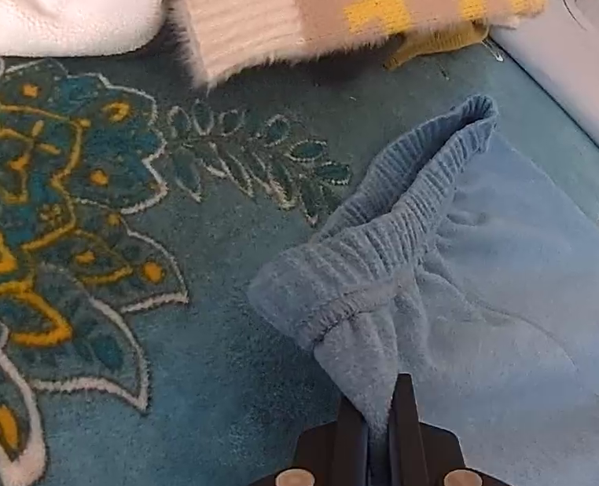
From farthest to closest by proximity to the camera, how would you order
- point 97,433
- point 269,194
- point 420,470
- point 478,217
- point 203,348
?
point 478,217 → point 269,194 → point 203,348 → point 97,433 → point 420,470

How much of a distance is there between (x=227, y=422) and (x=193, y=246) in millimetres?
65

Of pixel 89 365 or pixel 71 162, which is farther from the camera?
pixel 71 162

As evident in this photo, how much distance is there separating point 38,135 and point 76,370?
92 millimetres

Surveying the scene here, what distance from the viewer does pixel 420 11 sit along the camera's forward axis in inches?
8.70

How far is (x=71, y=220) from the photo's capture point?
153mm

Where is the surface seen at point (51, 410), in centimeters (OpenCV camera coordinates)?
(-7.2, 4.6, 11.9)

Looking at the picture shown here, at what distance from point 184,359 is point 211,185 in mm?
74

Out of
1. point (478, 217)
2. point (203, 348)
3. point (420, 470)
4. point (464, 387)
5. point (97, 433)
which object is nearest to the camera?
point (420, 470)

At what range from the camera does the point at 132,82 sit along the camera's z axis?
203 mm

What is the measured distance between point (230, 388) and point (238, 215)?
70 millimetres

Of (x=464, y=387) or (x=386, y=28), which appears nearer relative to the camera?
(x=464, y=387)

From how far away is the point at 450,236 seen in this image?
224 mm

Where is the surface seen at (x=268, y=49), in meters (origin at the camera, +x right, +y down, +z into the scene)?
(-0.016, -0.087, 0.206)

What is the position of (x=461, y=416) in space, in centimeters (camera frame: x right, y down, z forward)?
(6.2, 6.8, 17.2)

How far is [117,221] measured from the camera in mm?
163

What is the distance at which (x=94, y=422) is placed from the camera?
124 millimetres

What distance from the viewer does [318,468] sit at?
84 millimetres

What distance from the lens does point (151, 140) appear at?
0.189 metres

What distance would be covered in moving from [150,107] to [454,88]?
0.876 feet

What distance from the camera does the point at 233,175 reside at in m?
0.201

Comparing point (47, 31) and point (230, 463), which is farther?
point (47, 31)

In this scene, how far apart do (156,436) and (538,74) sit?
0.546 meters
